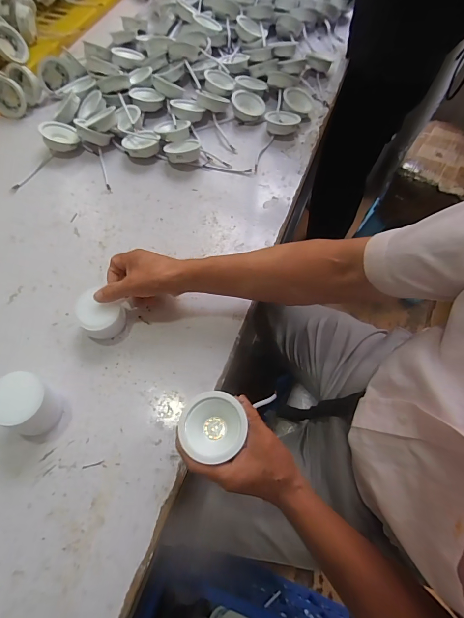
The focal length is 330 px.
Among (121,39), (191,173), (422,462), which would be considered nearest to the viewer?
(422,462)

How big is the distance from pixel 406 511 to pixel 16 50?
1076 mm

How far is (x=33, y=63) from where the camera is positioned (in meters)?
0.738

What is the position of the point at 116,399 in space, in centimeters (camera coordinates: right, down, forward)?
(-15.4, 12.1, 43.6)

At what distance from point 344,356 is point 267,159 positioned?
401 mm

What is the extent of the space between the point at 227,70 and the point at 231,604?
1.089 meters

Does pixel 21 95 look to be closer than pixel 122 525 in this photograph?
No

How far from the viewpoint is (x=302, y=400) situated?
0.619 m

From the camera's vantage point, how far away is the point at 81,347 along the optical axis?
18.32 inches

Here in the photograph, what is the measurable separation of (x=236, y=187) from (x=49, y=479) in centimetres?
53.5

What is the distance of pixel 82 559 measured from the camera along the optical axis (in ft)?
1.181

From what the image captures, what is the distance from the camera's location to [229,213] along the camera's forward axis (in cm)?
58.2

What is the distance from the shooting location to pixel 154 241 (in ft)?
1.816

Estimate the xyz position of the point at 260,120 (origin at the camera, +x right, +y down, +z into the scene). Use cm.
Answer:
(5.9, -39.3, 68.2)

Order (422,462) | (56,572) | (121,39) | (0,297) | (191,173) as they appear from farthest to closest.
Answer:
1. (121,39)
2. (191,173)
3. (0,297)
4. (56,572)
5. (422,462)

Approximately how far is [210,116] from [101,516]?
0.716 metres

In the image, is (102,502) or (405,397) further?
(102,502)

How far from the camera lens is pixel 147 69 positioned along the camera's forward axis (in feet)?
2.342

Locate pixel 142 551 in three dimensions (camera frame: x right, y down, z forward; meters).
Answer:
(-0.099, 0.270, 0.365)

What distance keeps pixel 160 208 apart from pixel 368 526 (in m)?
0.569

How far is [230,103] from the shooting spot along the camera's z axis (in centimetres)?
68.4

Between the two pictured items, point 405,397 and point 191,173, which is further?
point 191,173

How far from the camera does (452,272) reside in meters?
0.287
